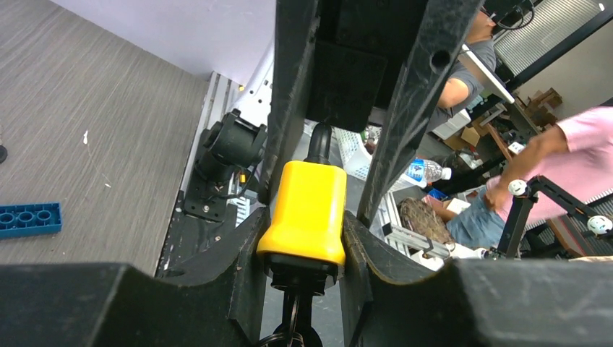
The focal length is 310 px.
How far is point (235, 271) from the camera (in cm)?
8.0
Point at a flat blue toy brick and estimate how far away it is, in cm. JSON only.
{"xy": [29, 219], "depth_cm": 35.3}
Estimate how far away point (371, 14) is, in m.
0.149
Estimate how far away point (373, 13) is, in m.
0.149
